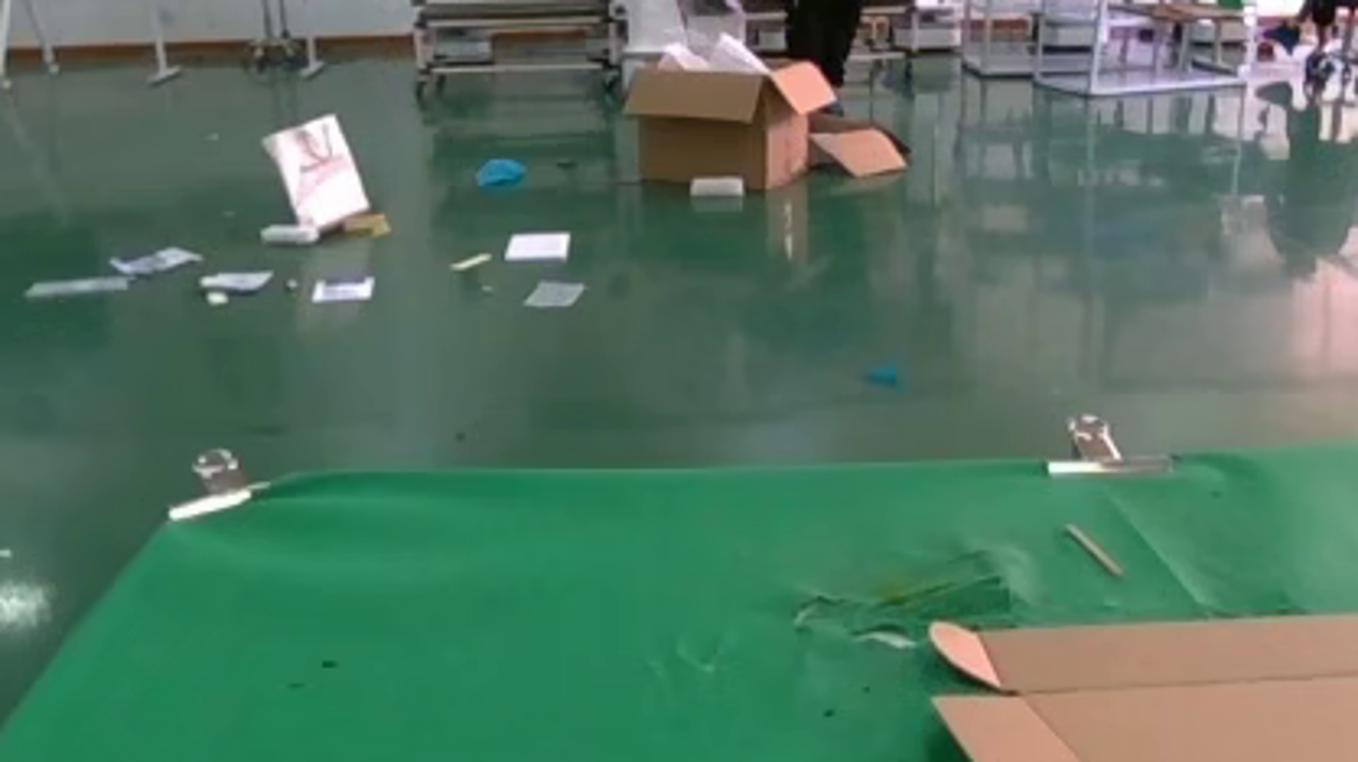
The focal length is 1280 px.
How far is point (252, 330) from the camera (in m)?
3.076
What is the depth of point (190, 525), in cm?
78.8
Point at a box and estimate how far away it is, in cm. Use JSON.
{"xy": [705, 122], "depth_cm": 412.7}
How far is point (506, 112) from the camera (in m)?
5.214
